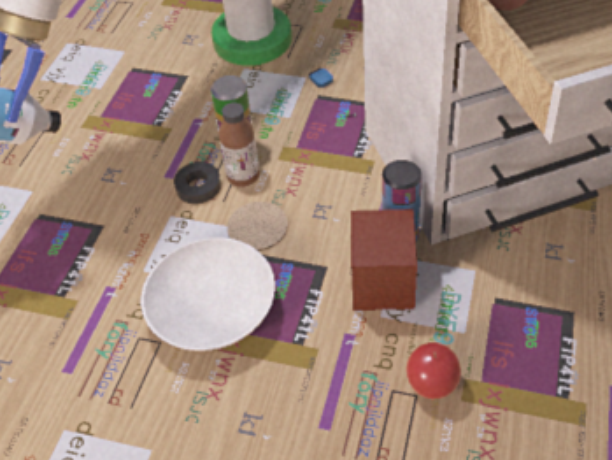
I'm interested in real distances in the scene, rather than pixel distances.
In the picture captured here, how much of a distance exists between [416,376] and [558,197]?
363mm

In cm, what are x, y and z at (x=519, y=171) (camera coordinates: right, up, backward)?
(28.7, 7.9, -114.0)

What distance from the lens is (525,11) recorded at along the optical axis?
0.940m

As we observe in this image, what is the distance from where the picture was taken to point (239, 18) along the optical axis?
4.704 feet

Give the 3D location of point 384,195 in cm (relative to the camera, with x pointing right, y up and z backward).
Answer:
(10.5, 4.6, -114.3)

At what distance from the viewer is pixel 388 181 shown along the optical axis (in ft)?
3.672

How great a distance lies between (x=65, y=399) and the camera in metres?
1.110

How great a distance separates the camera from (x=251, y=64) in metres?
1.472

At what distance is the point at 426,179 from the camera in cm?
114.3

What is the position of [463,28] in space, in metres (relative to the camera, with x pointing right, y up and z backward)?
(0.175, 0.221, -0.926)

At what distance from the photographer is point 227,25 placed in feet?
4.865

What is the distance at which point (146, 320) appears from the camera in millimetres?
1121

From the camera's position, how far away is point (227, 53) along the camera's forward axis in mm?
1469
